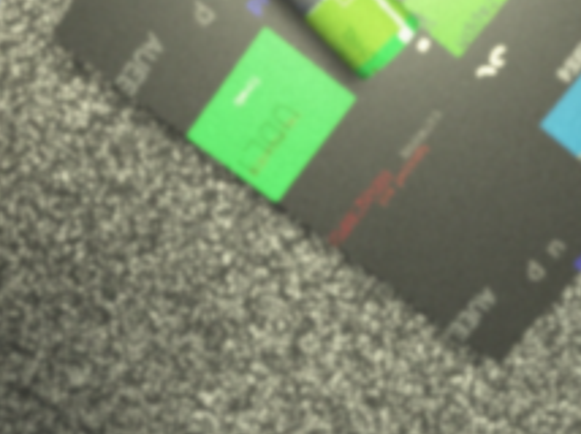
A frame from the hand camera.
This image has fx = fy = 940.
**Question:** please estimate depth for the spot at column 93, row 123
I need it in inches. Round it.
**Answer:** 14 inches

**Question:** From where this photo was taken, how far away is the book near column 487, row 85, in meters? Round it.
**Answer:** 0.33 meters

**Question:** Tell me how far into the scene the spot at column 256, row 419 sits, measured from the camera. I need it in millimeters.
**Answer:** 389 millimeters

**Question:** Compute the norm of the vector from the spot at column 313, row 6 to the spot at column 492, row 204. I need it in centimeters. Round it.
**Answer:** 10 centimeters

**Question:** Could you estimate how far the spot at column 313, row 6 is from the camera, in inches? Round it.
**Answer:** 12 inches

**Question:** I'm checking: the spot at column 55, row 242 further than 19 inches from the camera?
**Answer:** no

